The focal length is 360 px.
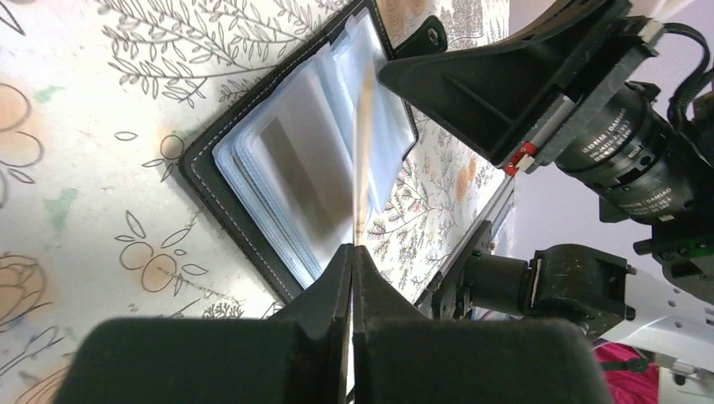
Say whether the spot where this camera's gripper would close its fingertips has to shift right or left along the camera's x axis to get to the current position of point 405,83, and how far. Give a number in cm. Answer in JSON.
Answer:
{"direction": "right", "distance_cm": 2.9}

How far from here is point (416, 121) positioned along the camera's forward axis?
0.929 ft

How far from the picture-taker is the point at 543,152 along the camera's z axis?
0.20 meters

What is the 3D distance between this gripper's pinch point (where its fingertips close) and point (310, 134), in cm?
5.6

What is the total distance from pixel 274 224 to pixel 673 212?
0.804 ft

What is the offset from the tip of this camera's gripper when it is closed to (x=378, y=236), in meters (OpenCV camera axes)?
(0.016, 0.002, 0.100)

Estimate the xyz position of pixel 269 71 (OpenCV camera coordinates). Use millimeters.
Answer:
(-38, -56, 152)

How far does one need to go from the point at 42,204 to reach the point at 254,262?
0.237 feet

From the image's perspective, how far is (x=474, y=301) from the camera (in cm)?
41.1

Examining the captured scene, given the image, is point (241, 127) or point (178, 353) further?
point (241, 127)

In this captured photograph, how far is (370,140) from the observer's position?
0.690ft

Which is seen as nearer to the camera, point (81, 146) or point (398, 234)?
point (81, 146)

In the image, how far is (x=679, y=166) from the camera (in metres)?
0.21

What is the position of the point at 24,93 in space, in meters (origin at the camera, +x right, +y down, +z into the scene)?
(-0.082, -0.027, 0.088)

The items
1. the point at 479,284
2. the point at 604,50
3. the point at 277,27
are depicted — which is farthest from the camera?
the point at 479,284

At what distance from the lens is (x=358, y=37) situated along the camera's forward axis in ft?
0.64

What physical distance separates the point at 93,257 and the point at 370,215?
15.2 centimetres

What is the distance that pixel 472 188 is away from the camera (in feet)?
1.45

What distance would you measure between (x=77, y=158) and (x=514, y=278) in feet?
1.27

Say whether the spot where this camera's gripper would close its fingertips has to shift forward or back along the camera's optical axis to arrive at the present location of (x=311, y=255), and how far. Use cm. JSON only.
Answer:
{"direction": "forward", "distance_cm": 1.9}

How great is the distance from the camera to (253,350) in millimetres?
31

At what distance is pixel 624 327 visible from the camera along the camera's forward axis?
32.3cm

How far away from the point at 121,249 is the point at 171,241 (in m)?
0.02

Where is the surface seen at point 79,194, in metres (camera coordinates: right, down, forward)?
(-0.077, -0.003, 0.099)

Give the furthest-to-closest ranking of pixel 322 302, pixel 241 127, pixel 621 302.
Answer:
1. pixel 621 302
2. pixel 241 127
3. pixel 322 302

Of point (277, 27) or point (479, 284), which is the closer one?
point (277, 27)

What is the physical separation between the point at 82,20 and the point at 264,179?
70mm
